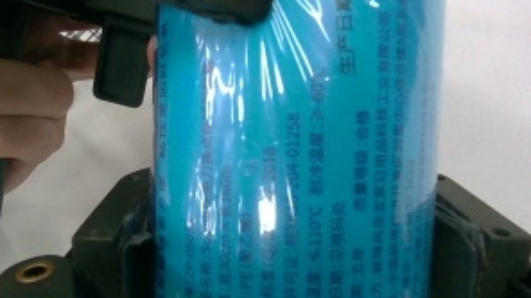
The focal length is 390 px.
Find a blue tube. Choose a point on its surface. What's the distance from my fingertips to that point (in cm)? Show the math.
Where the fingertips would meet: pixel (277, 193), depth ≈ 11.2 cm
Blue tube: pixel (296, 96), depth ≈ 5.6 cm
Forward = object depth - fingertip depth = 5.6 - 11.2 = -5.6 cm
Right of the fingertips ≈ -0.2 cm
Down from the fingertips ≈ -1.7 cm
Straight-line distance = √(forward² + right² + down²) = √((-5.6)² + (-0.2)² + (-1.7)²) = 5.9 cm
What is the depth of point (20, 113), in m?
0.126
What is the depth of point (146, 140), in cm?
24.4
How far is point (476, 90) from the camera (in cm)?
18.4
